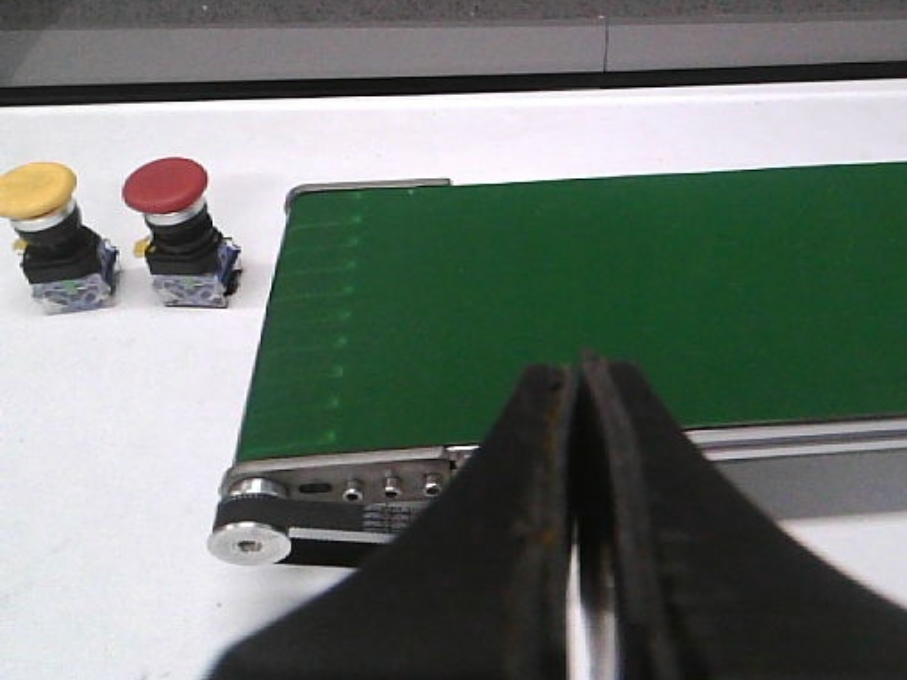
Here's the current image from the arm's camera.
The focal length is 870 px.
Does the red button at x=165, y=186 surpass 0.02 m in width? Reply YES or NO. YES
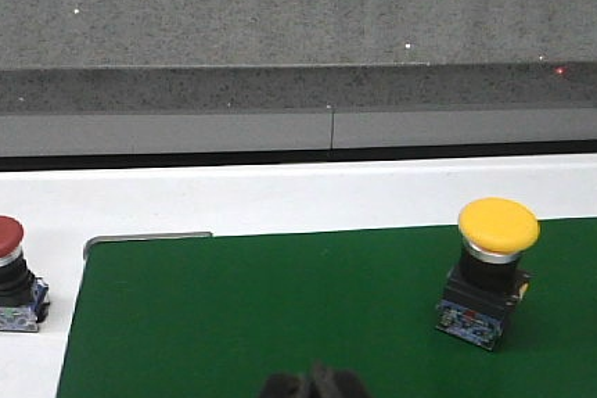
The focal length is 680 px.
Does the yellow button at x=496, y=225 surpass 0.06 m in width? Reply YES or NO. NO
